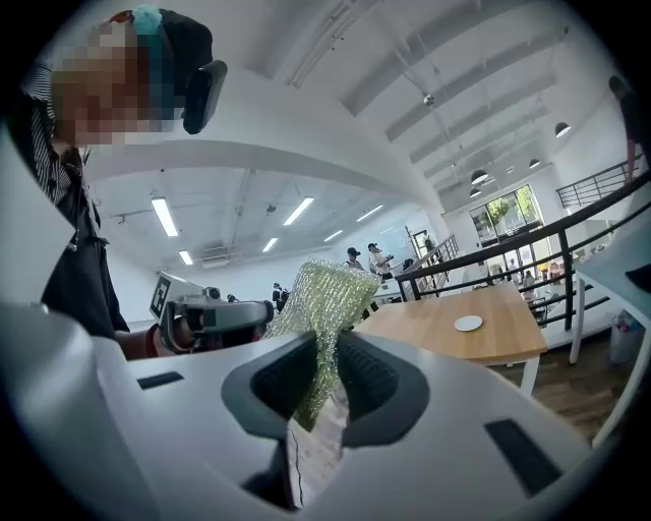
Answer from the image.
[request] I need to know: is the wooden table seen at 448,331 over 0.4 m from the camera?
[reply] yep
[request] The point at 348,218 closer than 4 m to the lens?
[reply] nope
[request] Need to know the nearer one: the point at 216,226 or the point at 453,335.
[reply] point at 453,335
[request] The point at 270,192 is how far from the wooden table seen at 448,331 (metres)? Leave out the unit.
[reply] 3.61
